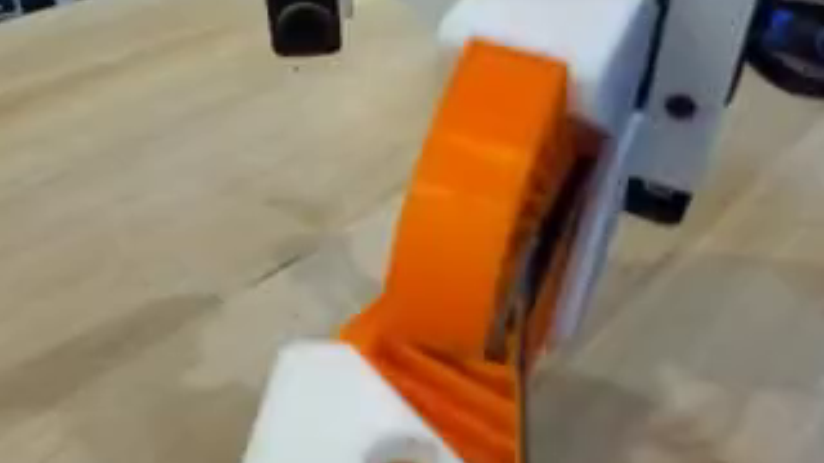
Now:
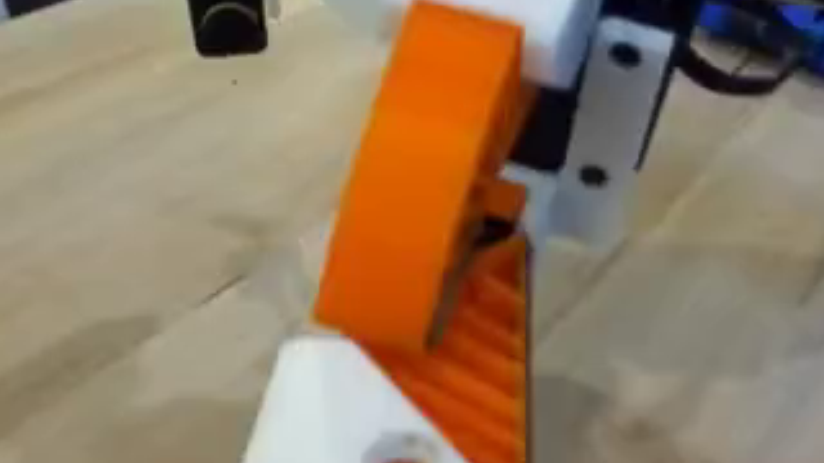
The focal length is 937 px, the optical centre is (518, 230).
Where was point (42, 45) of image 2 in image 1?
[109, 24]
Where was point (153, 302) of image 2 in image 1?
[211, 278]
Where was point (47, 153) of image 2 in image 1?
[114, 128]
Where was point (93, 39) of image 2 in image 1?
[162, 21]
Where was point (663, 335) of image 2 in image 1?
[710, 341]
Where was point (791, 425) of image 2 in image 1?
out of view
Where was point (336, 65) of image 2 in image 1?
[396, 57]
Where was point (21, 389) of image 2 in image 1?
[82, 355]
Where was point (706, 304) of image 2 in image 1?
[756, 313]
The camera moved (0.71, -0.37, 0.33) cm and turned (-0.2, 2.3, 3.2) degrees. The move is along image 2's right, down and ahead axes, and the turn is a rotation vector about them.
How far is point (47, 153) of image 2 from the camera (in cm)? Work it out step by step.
In image 1: (114, 128)
Lens distortion: small
With the camera's turn undone = (114, 128) rotated by (0.2, -2.3, -3.2) degrees = (63, 147)
Shift in x = 63 - 47 = 16 px
Pixels from centre = 63 - 518 = -455 px
Depth = (focal length × move right - pixels from centre × move ahead) / shift = (937 × 0.71 - (-455) × 0.33) / 16 = (665.27 - (-150.15)) / 16 = 815.42 / 16 = 51.0 cm
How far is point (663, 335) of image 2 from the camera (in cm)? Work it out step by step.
In image 1: (710, 341)
Lens distortion: small
With the camera's turn undone = (710, 341) rotated by (0.2, -2.3, -3.2) degrees = (677, 327)
Shift in x = 677 - 663 = 14 px
Pixels from centre = 677 - 518 = 159 px
Depth = (focal length × move right - pixels from centre × move ahead) / shift = (937 × 0.71 - 159 × 0.33) / 14 = (665.27 - 52.47) / 14 = 612.8 / 14 = 43.8 cm
